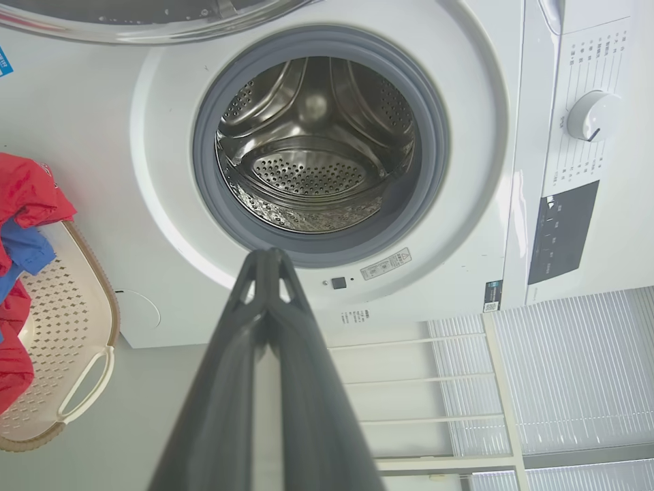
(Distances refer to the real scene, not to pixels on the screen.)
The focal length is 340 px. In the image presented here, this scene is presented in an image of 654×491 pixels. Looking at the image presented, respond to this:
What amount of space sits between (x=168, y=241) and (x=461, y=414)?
6.560 feet

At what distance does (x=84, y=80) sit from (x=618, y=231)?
776mm

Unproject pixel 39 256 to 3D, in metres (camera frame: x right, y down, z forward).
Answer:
(-0.360, 0.014, 0.371)

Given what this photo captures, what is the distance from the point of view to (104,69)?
36.0 cm

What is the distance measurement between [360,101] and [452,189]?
39.1 cm

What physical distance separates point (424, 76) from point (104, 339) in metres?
0.561

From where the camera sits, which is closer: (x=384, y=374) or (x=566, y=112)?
(x=566, y=112)

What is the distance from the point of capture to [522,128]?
42.5 centimetres

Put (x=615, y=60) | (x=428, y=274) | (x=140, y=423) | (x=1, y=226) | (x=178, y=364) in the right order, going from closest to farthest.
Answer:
1. (x=1, y=226)
2. (x=615, y=60)
3. (x=428, y=274)
4. (x=140, y=423)
5. (x=178, y=364)

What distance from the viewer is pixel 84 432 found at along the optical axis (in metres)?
0.540

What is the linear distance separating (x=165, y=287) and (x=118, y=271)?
86mm

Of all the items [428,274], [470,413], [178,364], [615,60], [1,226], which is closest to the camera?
[1,226]

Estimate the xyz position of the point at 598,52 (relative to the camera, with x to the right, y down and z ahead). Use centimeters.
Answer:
(30.3, -21.6, 39.2)

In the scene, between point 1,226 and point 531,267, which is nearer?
point 1,226

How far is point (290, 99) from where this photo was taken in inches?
29.60

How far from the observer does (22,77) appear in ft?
1.176

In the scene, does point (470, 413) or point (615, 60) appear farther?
point (470, 413)

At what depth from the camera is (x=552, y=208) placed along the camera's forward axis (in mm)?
495

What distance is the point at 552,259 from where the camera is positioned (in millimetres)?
544

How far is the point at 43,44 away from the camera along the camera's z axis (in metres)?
0.340

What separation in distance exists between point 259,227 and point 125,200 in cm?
20.8

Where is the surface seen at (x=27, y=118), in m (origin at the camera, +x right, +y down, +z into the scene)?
(-0.403, -0.172, 0.387)

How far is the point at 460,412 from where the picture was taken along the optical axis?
77.41 inches
